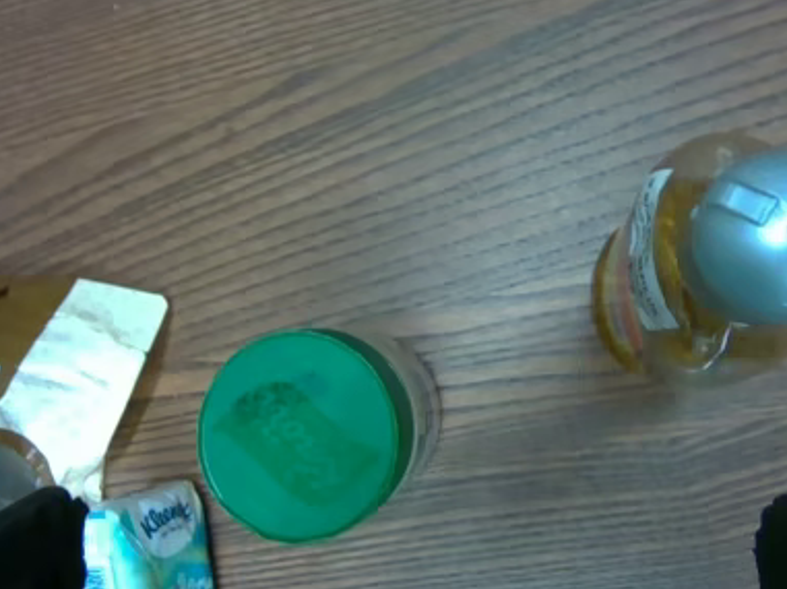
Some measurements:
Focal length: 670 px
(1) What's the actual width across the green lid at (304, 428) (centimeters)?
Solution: About 6.6 cm across.
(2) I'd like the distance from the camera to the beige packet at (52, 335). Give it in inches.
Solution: Somewhere near 11.1 in.
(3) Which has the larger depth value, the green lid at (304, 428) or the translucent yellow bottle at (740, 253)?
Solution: The green lid sits farther back.
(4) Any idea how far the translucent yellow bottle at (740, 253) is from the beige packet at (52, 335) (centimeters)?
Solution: Straight line: 27.4 cm.
